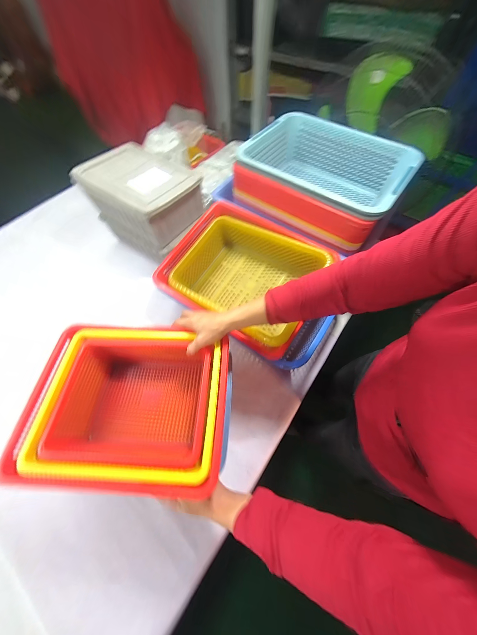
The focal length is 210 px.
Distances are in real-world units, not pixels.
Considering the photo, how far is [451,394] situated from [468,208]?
16.6 cm

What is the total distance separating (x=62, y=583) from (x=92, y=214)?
96.1 cm

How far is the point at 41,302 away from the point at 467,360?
3.710 feet

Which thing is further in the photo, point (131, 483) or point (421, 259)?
point (131, 483)

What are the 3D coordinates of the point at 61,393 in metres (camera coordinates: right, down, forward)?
(-0.336, 0.144, 0.395)

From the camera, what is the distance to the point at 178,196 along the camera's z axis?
0.526 m

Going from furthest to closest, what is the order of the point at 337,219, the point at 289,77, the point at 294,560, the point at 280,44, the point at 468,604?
the point at 289,77 > the point at 280,44 > the point at 337,219 > the point at 294,560 > the point at 468,604

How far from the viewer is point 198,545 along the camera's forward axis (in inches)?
15.99

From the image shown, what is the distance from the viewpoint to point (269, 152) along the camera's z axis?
0.621m

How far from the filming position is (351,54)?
155.9 cm

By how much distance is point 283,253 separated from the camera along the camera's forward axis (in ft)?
1.870

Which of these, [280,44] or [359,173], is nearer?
[359,173]

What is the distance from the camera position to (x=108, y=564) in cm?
39.4

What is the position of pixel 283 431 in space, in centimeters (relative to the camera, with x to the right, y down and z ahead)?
(10.7, 27.1, 49.6)

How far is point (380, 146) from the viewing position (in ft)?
1.820

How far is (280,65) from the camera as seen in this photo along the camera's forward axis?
1771 millimetres

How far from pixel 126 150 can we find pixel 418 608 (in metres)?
1.015

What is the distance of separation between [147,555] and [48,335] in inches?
28.95

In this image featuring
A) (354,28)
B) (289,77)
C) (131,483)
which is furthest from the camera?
(289,77)

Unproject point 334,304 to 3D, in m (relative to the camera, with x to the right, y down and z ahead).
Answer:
(0.151, -0.021, 0.329)

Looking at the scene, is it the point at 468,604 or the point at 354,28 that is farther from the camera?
the point at 354,28

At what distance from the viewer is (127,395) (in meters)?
0.462

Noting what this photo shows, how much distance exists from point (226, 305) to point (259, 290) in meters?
0.101
